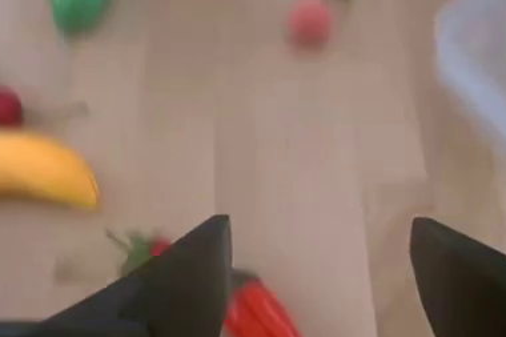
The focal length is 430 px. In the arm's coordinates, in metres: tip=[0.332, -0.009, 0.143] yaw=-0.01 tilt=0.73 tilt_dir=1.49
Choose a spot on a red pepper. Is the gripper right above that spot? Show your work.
Red pepper: at (260, 324)
Going straight down, the gripper lands at: (278, 298)
Gap right in the image ≈ -0.010 m
Gap up in the image ≈ -0.014 m
Image right, in the arm's axes = (cos(yaw), sin(yaw)) = (cos(-0.01), sin(-0.01)) = (1.000, -0.010)
Image up, in the arm's axes = (-sin(yaw), cos(yaw)) = (0.010, 1.000)
Move = gap right * image right + gap up * image up = -0.010 * (1.000, -0.010) + (-0.014) * (0.010, 1.000) = (-0.010, -0.014) m
Goal = tip + move = (0.332, -0.009) + (-0.010, -0.014) = (0.322, -0.023) m
Distance to move = sqrt((-0.010)^2 + (-0.014)^2) = 0.017 m
Lined up (within 0.02 m)? 0.017 < 0.02, so yes
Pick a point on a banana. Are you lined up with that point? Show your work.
Banana: at (3, 163)
Going straight down, the gripper lands at: (278, 298)
Gap right in the image ≈ -0.155 m
Gap up in the image ≈ 0.068 m
Image right, in the arm's axes = (cos(yaw), sin(yaw)) = (cos(-0.01), sin(-0.01)) = (1.000, -0.010)
Image up, in the arm's axes = (-sin(yaw), cos(yaw)) = (0.010, 1.000)
Move = gap right * image right + gap up * image up = -0.155 * (1.000, -0.010) + 0.068 * (0.010, 1.000) = (-0.154, 0.070) m
Goal = tip + move = (0.332, -0.009) + (-0.154, 0.070) = (0.178, 0.061) m
Distance to move = sqrt((-0.154)^2 + 0.070^2) = 0.169 m
Lined up (within 0.02 m)? 0.169 >= 0.02, so no
